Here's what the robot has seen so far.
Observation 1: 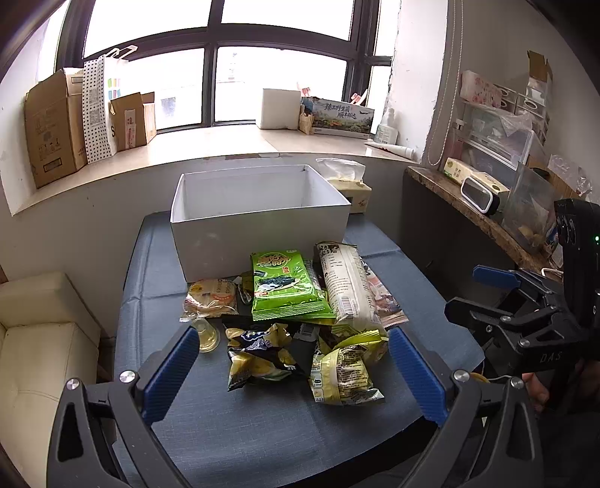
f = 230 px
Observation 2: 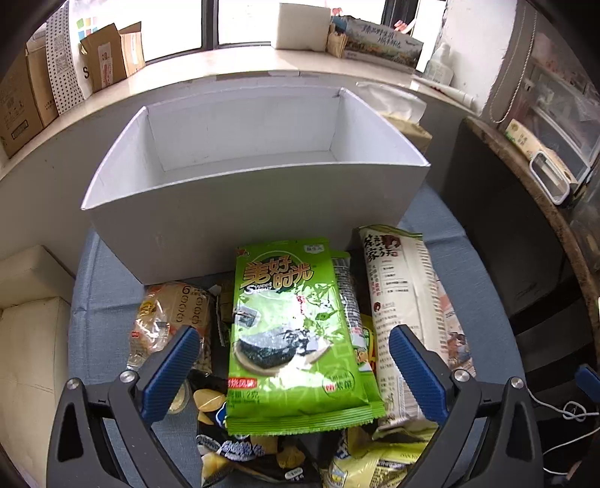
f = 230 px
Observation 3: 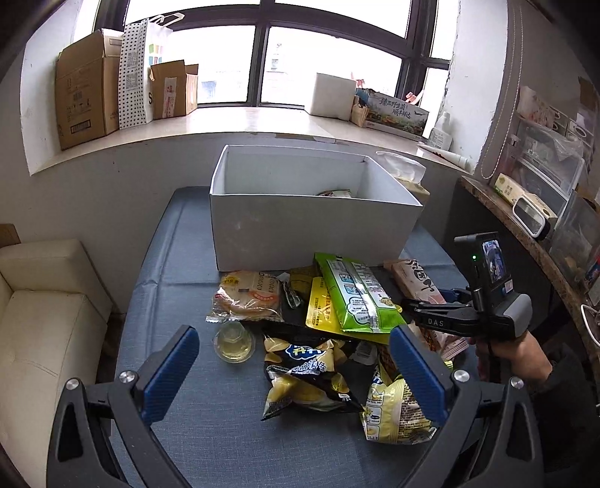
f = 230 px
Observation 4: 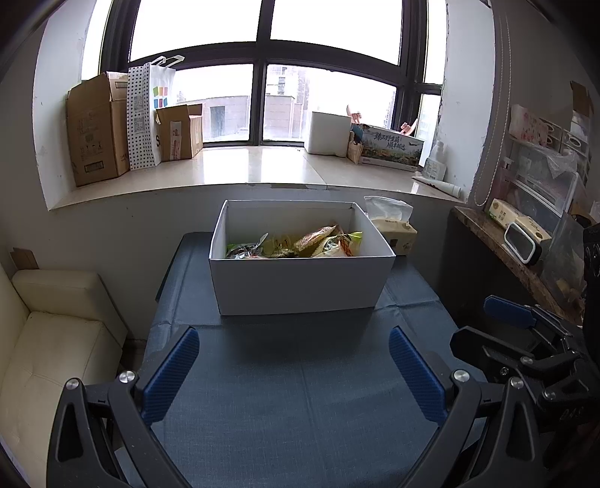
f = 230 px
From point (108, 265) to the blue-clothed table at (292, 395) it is 70.3 centimeters.
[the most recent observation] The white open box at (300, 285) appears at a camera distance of 35.1 centimeters.
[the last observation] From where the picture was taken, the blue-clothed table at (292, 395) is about 27.7 centimeters away.
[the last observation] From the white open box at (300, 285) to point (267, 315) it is 8.5 centimeters.
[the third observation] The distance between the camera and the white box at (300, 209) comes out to 26.5 centimeters.
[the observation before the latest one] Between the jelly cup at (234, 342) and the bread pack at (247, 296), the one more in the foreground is the jelly cup.
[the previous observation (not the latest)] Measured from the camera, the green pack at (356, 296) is 23.6 centimeters away.
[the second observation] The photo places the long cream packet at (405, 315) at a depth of 14.9 centimeters.
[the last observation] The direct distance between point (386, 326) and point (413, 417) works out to 17.7 centimeters.
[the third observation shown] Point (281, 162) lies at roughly 41.7 centimeters from the camera.
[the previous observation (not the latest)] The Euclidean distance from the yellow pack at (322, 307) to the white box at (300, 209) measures 11.4 centimeters.
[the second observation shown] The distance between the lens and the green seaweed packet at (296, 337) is 12.8 centimeters.
